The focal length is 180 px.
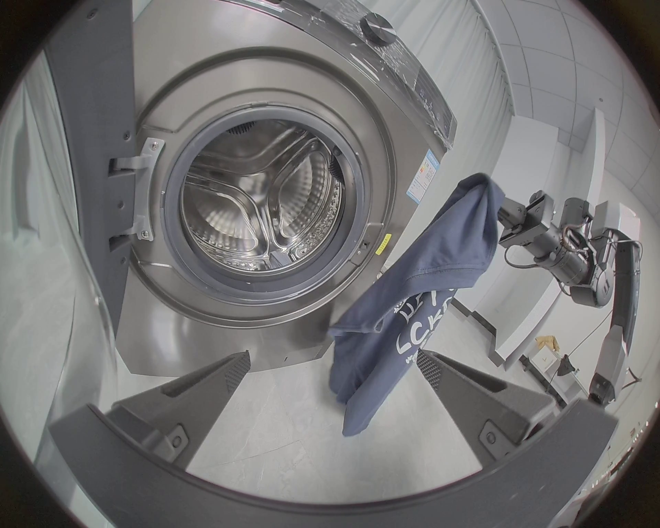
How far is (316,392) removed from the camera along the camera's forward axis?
495 millimetres

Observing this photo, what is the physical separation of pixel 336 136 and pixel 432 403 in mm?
990

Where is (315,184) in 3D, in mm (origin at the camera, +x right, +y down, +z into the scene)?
(-48, -253, 551)

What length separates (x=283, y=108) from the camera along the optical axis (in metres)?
0.172

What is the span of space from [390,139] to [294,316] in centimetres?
40.1

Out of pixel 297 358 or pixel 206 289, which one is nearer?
pixel 206 289

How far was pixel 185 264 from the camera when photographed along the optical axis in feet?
0.721

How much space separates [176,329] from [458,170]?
2020 millimetres

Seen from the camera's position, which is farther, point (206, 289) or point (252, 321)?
point (252, 321)

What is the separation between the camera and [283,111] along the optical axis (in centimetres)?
17.4

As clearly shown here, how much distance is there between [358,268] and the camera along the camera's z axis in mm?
407

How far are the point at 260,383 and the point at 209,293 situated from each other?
0.355 m

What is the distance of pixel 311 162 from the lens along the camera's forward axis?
1.667 feet

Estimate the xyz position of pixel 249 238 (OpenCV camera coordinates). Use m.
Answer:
(-0.261, -0.078, 0.544)

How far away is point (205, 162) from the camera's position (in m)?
0.370

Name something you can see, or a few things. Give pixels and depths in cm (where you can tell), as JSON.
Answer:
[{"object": "shirt", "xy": [412, 302]}, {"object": "drum", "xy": [260, 199], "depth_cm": 48.8}]

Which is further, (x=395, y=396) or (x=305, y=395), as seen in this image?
(x=395, y=396)

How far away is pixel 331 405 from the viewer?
47.0 centimetres
